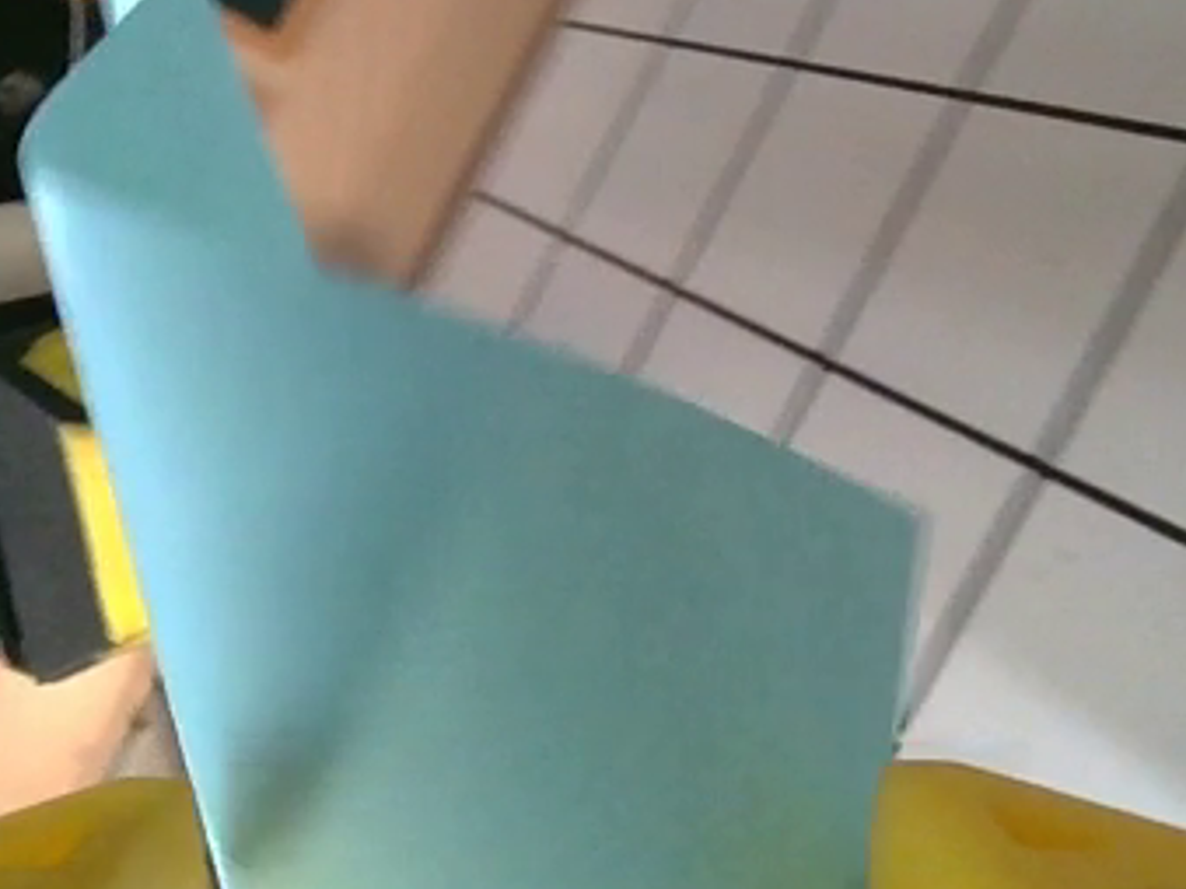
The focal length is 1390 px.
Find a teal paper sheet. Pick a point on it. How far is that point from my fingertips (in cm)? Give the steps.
Where the fingertips would meet: at (529, 843), depth ≈ 9.3 cm
Teal paper sheet: at (526, 649), depth ≈ 9.4 cm
Forward = object depth − fingertip depth = 9.4 − 9.3 = 0.1 cm
Right of the fingertips ≈ 0.0 cm
Down from the fingertips ≈ -1.3 cm
Total distance = √(forward² + right² + down²) = √(0.1² + 0.0² + (-1.3)²) = 1.3 cm
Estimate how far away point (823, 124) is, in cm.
51.5
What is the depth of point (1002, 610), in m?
0.37
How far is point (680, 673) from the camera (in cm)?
9.5
